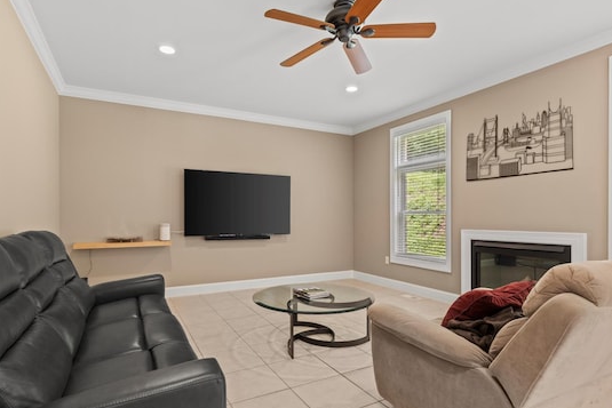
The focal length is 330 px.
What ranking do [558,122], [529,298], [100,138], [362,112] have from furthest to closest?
[362,112] > [100,138] > [558,122] > [529,298]

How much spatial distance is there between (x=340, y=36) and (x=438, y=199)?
289 cm

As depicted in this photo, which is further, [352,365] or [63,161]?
[63,161]

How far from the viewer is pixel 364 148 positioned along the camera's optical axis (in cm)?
581

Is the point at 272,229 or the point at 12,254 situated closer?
the point at 12,254

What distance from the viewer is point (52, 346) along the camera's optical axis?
1.27 metres

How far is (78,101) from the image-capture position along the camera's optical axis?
4.02 meters

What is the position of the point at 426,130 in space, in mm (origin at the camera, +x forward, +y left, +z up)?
(4789, -1676, 1021)

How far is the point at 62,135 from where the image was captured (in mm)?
3924

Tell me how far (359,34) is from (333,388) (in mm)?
2498

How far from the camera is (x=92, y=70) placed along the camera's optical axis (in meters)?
3.55

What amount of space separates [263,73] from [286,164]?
1.88m

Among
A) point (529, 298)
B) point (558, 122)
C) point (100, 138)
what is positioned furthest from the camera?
point (100, 138)

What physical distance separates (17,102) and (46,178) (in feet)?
3.47

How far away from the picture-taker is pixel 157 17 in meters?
2.66

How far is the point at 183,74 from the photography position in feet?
12.1

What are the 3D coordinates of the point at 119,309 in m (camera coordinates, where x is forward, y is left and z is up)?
(2.27, 1.32, -0.75)

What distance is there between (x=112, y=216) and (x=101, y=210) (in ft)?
0.49

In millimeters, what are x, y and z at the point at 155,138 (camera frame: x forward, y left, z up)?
(4431, 2046, 876)

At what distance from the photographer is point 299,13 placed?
105 inches

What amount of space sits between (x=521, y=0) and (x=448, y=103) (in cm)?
186

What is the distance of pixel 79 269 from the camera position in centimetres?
397

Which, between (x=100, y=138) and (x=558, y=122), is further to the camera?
(x=100, y=138)
